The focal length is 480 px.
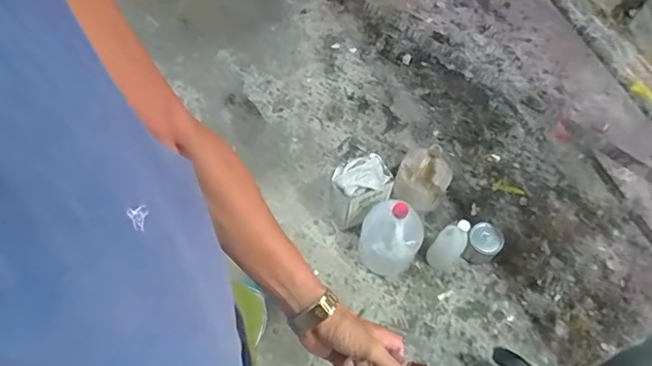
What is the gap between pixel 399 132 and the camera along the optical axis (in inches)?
67.25

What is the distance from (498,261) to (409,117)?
1.893ft

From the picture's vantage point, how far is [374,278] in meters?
1.464

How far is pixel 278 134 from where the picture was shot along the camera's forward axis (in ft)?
5.478

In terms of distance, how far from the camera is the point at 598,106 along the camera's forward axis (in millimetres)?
1740

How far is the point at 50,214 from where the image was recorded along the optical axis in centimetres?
23.7

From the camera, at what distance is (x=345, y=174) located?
1.306 metres

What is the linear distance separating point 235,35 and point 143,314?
1698 millimetres

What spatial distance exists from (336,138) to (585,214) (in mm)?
848

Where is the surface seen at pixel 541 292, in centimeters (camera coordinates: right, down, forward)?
(64.6, 33.0, 143.2)

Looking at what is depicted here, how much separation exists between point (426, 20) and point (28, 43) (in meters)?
1.836

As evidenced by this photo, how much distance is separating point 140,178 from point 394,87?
1.530 metres

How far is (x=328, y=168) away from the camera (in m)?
1.615

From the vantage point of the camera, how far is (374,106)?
172.8 centimetres

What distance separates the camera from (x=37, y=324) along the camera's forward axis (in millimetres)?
229

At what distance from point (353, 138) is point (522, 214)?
60.7 centimetres

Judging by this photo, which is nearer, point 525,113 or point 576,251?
point 576,251

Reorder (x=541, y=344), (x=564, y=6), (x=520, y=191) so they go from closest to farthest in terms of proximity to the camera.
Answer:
(x=564, y=6) → (x=541, y=344) → (x=520, y=191)

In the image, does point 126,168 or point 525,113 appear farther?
point 525,113

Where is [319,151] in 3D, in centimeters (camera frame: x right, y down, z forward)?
(-2.1, -10.7, 164.4)

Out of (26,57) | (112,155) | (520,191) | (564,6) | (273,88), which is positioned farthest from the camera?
(273,88)

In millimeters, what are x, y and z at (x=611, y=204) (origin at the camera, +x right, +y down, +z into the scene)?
(903, 68, 1509)
